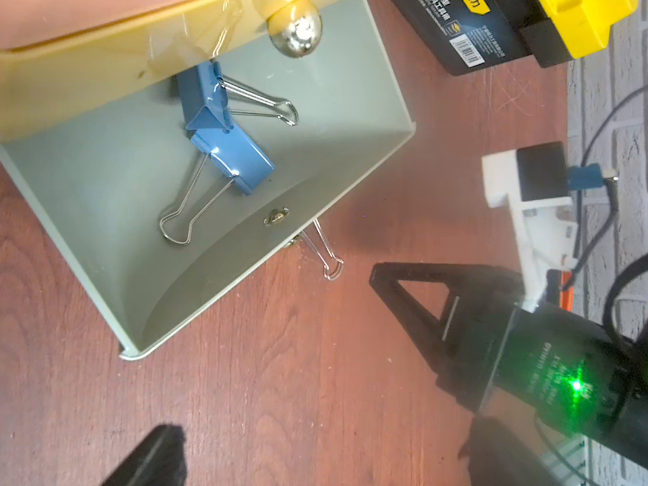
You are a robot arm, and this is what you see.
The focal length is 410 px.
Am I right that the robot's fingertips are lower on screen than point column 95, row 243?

yes

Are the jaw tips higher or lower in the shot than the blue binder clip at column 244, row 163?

lower

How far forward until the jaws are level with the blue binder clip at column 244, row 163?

190 mm

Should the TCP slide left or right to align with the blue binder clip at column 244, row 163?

left

